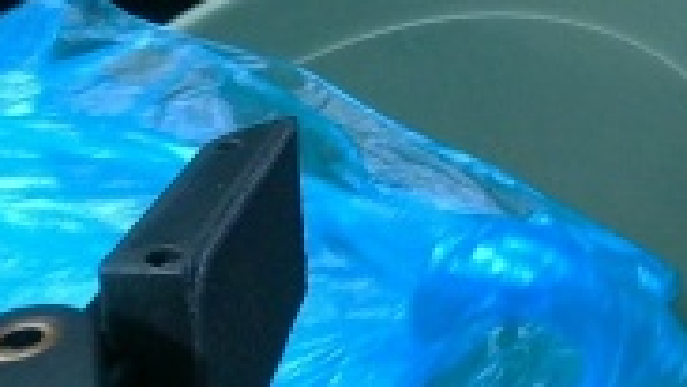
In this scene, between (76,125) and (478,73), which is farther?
(478,73)

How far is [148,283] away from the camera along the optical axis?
0.07 m

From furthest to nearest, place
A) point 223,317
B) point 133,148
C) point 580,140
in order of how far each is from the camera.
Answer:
point 580,140 > point 133,148 > point 223,317

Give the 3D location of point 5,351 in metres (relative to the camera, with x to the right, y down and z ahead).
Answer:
(-0.026, 0.012, 0.069)

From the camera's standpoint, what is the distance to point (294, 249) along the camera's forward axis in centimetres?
10.0

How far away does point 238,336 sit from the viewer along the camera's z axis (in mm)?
81

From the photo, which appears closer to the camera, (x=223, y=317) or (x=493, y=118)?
(x=223, y=317)

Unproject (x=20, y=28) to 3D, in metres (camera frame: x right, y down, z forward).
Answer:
(-0.079, -0.041, 0.211)

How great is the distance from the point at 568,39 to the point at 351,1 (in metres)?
0.07

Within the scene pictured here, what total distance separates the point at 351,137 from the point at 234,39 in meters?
0.10

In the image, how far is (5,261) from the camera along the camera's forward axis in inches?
6.59

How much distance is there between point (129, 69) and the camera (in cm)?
19.2

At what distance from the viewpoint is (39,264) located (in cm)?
16.6

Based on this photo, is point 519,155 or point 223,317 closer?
point 223,317

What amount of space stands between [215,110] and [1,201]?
4.6cm

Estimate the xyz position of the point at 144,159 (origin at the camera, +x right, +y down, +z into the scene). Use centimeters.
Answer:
(-4.1, -0.7, 17.7)

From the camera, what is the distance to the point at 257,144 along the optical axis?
96mm

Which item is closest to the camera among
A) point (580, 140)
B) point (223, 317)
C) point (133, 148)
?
point (223, 317)

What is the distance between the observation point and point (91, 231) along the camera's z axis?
0.553 feet

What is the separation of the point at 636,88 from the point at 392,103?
8.7 cm

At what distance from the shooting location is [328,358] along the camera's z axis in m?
0.13

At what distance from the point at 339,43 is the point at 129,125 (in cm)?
10.0

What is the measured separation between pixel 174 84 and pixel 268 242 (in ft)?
0.34
